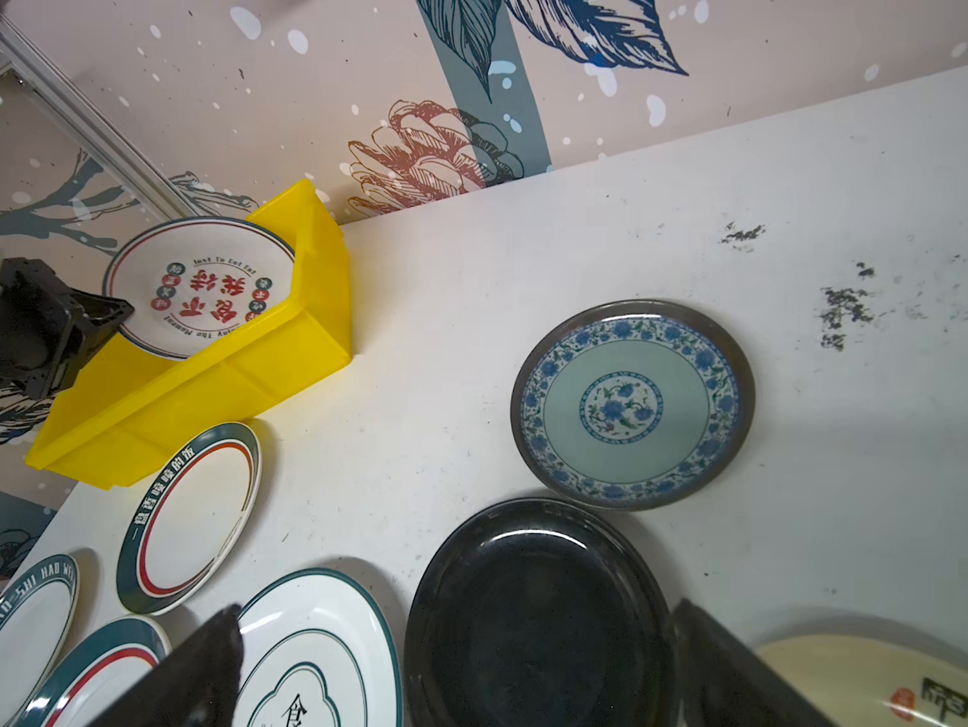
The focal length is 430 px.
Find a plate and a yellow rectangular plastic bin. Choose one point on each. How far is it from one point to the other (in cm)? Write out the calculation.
Plate: pixel (632, 404), depth: about 29.5 cm
Yellow rectangular plastic bin: pixel (138, 404), depth: about 43.5 cm
Gap across the image: about 44.1 cm
Depth gap = 43.5 - 29.5 = 14.0 cm
Straight-line distance = sqrt(gap across the image^2 + depth gap^2) = sqrt(44.1^2 + 14.0^2) = 46.3 cm
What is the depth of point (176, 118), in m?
0.615
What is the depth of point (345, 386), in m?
0.446
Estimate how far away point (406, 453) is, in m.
0.364
